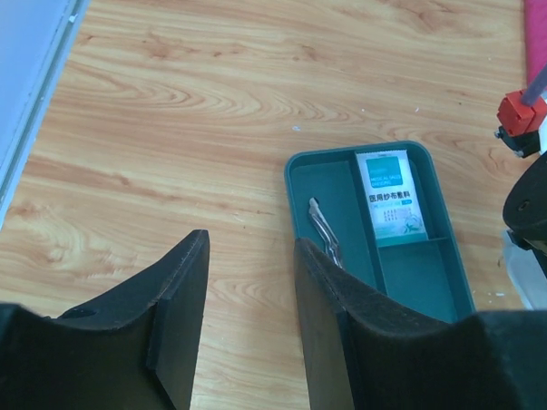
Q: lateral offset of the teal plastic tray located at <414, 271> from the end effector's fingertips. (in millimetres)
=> right by 164 mm
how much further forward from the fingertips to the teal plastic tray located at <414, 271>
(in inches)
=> 4.7 in
